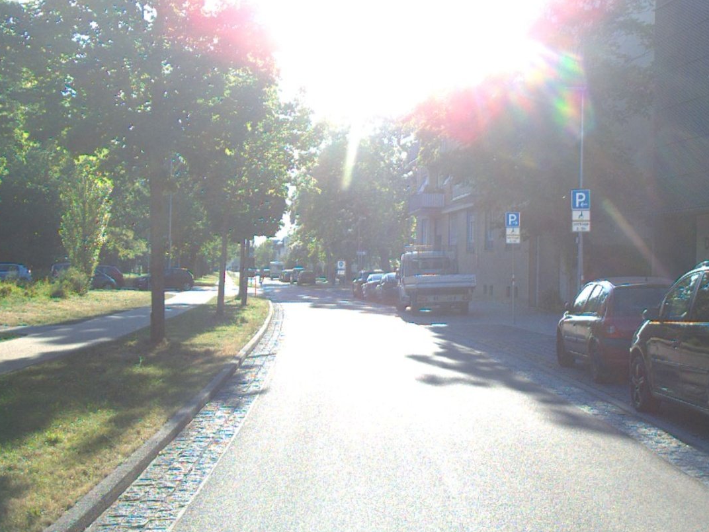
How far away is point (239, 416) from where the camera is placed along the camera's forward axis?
40.2ft

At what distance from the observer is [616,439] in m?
10.6

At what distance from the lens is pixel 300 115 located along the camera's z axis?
27.9m

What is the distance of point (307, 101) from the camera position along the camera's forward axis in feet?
95.4

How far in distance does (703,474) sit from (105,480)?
495 cm

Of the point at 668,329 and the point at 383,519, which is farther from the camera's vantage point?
the point at 668,329

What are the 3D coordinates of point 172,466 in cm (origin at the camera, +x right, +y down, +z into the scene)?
(-156, 164, 921)

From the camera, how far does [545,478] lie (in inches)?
339

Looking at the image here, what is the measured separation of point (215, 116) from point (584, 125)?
20.7m

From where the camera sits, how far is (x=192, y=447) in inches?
409

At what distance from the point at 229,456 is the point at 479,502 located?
2.89 meters

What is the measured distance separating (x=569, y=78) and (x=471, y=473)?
2911cm

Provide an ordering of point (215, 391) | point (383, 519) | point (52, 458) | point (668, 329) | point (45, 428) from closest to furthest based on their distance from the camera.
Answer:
point (383, 519), point (52, 458), point (45, 428), point (668, 329), point (215, 391)

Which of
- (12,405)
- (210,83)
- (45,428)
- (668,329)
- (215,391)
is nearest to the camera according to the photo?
(45,428)

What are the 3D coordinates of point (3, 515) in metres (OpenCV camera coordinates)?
(-2.37, 1.61, 7.28)

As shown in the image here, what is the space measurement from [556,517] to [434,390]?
7.05 m

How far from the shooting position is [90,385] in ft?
47.3

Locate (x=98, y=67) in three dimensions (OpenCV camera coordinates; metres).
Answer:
(-3.79, -2.80, 15.97)

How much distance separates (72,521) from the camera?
716cm

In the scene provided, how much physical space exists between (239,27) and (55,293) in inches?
849

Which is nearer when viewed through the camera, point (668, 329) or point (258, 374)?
point (668, 329)

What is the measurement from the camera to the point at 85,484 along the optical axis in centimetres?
826

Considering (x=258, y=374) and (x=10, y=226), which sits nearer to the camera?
(x=258, y=374)
